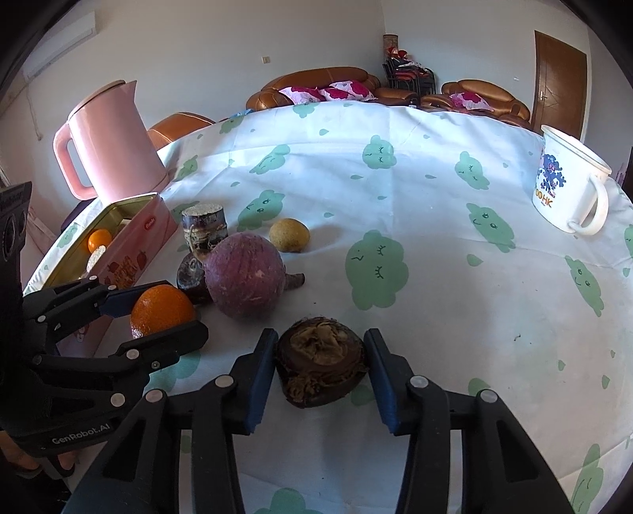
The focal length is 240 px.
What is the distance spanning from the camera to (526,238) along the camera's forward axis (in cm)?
15.8

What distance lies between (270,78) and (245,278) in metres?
3.013

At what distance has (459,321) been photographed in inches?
4.88

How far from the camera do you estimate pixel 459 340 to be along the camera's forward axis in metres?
0.116

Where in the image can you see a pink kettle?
(111,142)

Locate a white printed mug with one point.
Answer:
(566, 190)

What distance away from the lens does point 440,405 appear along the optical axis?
6.2cm

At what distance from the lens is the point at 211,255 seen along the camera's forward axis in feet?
0.403

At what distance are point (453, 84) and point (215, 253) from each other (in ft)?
13.384

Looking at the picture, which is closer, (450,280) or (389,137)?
(450,280)

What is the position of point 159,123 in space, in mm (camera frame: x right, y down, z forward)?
(-957, -894, 1010)

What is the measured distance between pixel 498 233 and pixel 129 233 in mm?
334

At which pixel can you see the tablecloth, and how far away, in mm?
[396,198], 212 mm

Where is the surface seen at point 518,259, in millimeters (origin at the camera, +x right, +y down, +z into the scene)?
(157, -10, 144)

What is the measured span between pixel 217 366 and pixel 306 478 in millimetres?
80

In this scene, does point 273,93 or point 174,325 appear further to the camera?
point 273,93

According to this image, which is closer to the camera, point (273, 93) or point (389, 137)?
point (389, 137)

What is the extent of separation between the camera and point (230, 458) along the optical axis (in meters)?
0.047

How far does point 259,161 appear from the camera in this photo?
0.315 metres

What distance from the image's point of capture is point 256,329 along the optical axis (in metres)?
0.141
